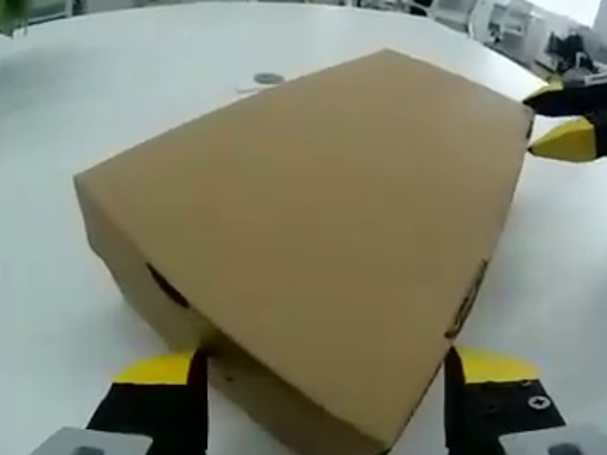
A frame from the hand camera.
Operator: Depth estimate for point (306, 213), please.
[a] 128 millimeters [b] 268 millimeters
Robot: a
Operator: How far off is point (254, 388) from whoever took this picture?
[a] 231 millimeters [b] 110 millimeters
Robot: b
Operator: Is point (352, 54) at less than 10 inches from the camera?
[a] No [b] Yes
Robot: a
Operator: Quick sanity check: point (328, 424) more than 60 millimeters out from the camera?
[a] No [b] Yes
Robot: b
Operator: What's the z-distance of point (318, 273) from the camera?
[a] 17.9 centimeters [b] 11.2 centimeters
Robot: b
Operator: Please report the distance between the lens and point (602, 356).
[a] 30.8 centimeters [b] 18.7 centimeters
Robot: b
